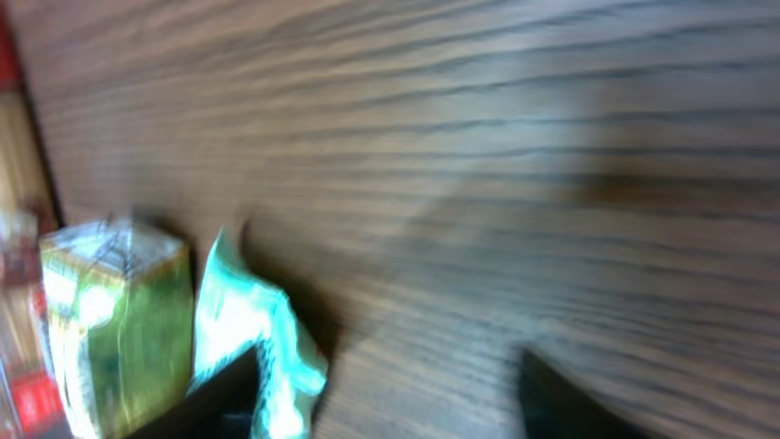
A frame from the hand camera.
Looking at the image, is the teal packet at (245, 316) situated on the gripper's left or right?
left
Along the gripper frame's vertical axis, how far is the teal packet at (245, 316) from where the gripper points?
down: 1.5 inches
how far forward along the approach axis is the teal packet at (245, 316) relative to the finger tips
roughly 2.5 inches
